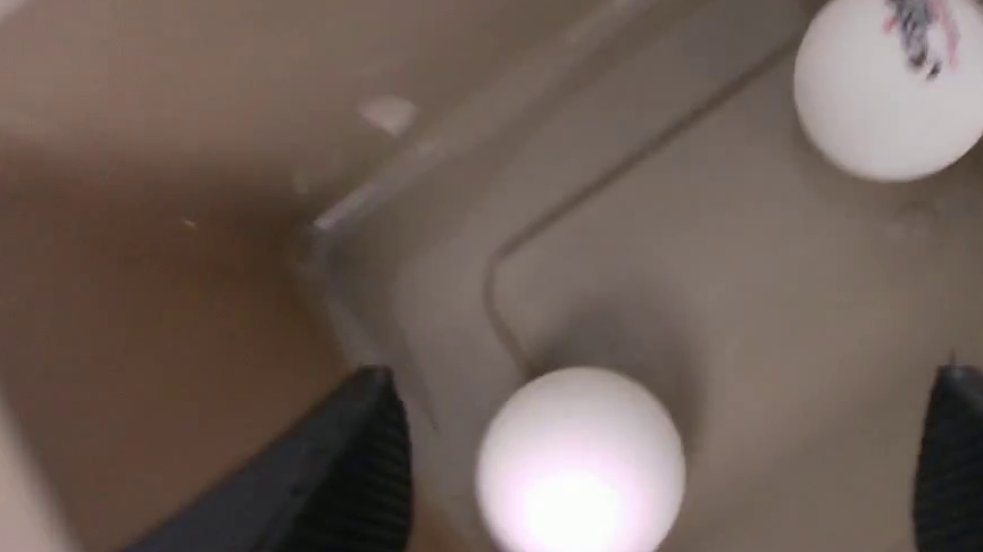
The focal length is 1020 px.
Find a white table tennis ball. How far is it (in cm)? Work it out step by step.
Position in the image: (582, 459)
Edges: (477, 474), (684, 474)
Apparent size = 684 - 477 = 207 px
True size ~ 3.7 cm
Distance from the camera = focal length * true size / apparent size = 1020 * 3.7 / 207 = 18.2 cm
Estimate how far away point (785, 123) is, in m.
0.214
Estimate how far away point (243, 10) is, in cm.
17.2
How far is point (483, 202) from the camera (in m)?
0.219
